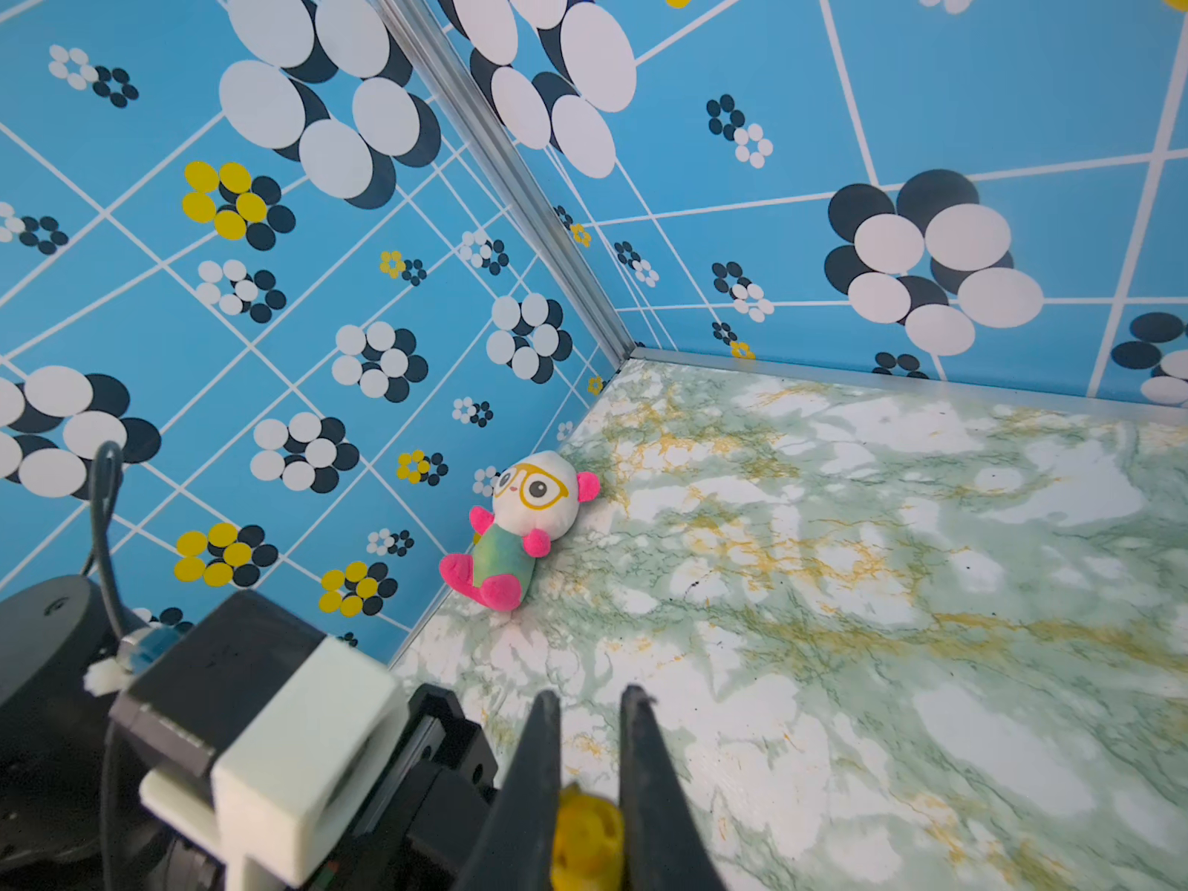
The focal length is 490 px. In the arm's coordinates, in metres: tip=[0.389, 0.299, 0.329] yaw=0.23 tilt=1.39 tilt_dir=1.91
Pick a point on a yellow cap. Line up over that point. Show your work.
Yellow cap: at (585, 841)
Going straight down, the gripper lands: below the image
Error right in the image ≈ 0.014 m
Error up in the image ≈ -0.024 m, ignoring height (the point only appears above the landing spot because of the viewpoint)
Image right, in the arm's axes = (cos(yaw), sin(yaw)) = (cos(0.23), sin(0.23)) = (0.974, 0.228)
Image up, in the arm's axes = (-sin(yaw), cos(yaw)) = (-0.228, 0.974)
Move = error right · image right + error up · image up = 0.014 · (0.974, 0.228) + (-0.024) · (-0.228, 0.974) = (0.019, -0.020) m
New position = tip + move = (0.389, 0.299) + (0.019, -0.020) = (0.408, 0.279) m
Distance to move = √(0.019² + (-0.020)²) = 0.028 m
Lined up before moving (within 0.02 m)? 0.028 ≥ 0.02, so no
